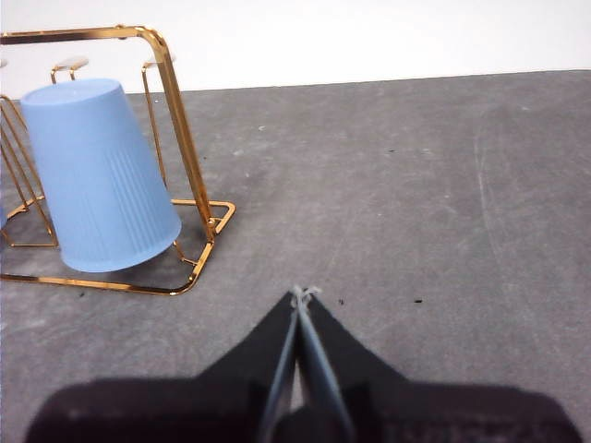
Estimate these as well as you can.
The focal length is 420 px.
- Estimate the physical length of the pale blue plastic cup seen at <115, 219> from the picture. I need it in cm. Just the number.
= 11.9
